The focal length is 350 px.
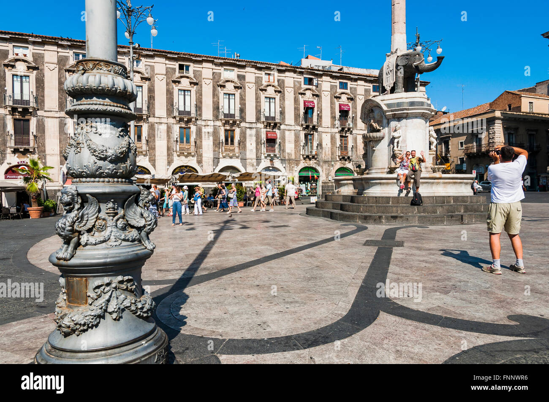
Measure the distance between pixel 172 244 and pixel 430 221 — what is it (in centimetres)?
801

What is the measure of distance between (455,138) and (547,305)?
2267 inches

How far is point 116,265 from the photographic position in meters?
2.35

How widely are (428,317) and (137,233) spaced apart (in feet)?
9.50

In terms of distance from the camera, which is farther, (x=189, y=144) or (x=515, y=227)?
(x=189, y=144)

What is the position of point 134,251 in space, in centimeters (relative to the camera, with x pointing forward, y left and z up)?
(246, 97, -35)

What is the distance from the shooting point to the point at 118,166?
2500mm

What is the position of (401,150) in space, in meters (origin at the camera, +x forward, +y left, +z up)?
(14.49, -5.21, 2.07)

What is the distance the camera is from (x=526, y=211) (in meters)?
15.6

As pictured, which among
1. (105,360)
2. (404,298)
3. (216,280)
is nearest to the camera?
(105,360)

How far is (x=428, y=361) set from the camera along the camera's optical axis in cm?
270

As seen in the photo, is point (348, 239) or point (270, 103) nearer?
point (348, 239)

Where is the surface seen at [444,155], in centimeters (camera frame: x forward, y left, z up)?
(5559, -2676, 710)

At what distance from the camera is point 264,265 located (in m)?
5.91

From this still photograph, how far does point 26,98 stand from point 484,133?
5398 centimetres

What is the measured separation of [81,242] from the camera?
2363 millimetres

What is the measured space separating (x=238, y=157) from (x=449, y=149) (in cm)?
3653

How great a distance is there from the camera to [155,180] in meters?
26.8

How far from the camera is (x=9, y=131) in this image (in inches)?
1174

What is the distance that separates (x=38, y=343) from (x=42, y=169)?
2137cm

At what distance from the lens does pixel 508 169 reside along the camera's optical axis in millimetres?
5324

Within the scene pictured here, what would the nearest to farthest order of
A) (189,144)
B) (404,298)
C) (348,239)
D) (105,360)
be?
(105,360)
(404,298)
(348,239)
(189,144)
